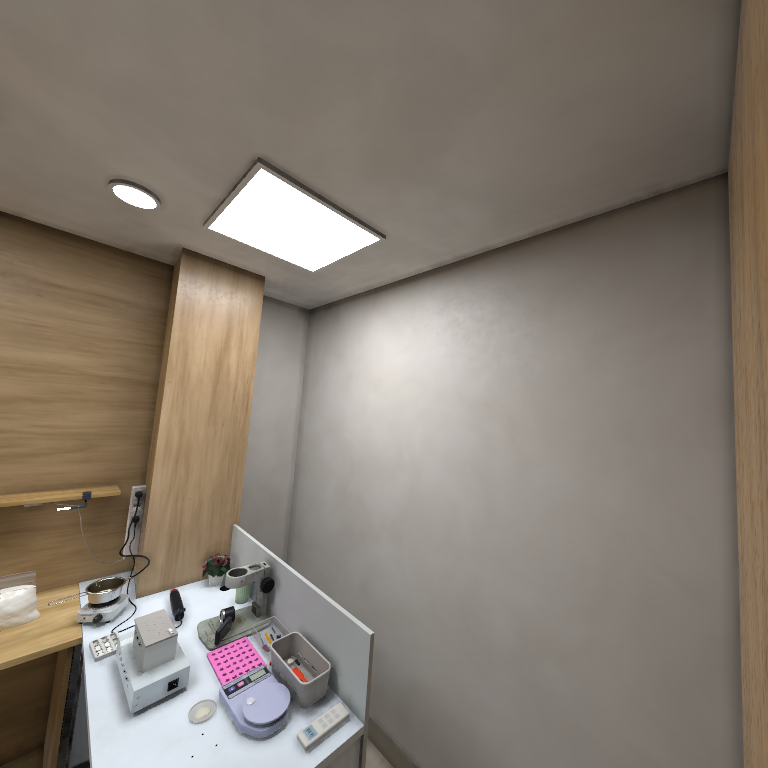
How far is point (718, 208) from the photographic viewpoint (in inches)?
39.05

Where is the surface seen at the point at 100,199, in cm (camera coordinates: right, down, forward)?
(-119.7, -77.9, 135.4)

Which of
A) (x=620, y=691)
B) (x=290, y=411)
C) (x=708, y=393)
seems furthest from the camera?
(x=290, y=411)

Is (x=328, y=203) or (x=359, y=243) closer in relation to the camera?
(x=328, y=203)

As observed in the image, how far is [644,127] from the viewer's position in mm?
861

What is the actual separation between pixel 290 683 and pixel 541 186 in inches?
75.19

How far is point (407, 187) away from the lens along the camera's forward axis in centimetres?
115.2

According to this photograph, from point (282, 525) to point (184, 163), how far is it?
2.307m

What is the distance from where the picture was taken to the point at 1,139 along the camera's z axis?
1.062m

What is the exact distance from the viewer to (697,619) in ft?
3.038

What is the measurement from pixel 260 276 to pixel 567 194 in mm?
1687

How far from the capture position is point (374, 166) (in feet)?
3.493

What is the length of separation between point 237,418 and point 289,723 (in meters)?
1.380

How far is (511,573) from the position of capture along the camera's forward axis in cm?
130.2

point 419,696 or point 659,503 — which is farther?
point 419,696

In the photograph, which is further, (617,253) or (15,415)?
(15,415)

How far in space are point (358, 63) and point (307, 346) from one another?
2012 millimetres

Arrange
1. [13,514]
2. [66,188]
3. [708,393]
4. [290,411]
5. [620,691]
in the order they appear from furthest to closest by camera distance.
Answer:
[290,411] → [13,514] → [66,188] → [620,691] → [708,393]

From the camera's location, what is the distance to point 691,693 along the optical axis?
0.918 metres

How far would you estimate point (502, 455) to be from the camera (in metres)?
1.383

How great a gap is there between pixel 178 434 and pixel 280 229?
117.8 centimetres

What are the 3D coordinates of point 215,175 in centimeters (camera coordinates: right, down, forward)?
(-61.0, -75.5, 116.0)

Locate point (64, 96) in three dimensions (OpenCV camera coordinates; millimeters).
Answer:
(-887, -798, 890)
